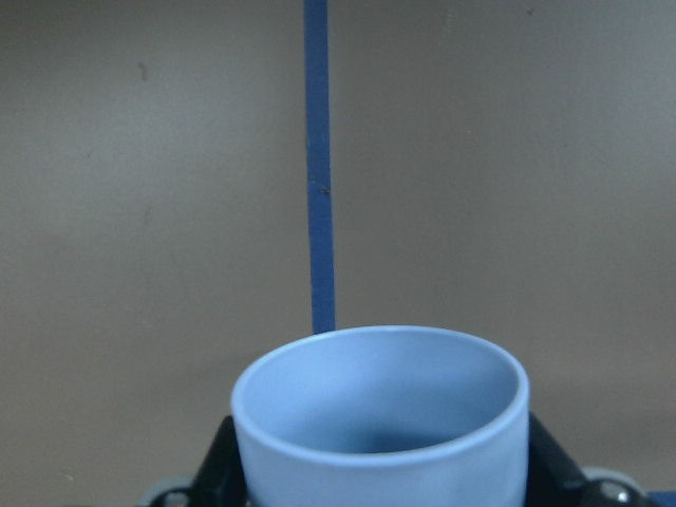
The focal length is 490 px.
Query: 100mm — is the surface at 587,186 closer than that to the camera? Yes or no?
Result: no
Query: Find the depth of the surface at 139,289. Reply in plain English.
Result: Somewhere near 204mm.
Query: What's the camera's distance to the surface at 194,216? Reply in plain English.
Result: Around 205mm.
Query: what is distance of the surface at 619,99 to the camera
Reply in plain English.
Result: That's 211mm.
Query: Which one is farther, camera-wise: the surface at 263,27 or the surface at 201,470? Reply in plain English.
Result: The surface at 263,27 is further away.
Query: Guess how far the surface at 582,117 is from the lens. Reply in plain English.
Result: Around 210mm.
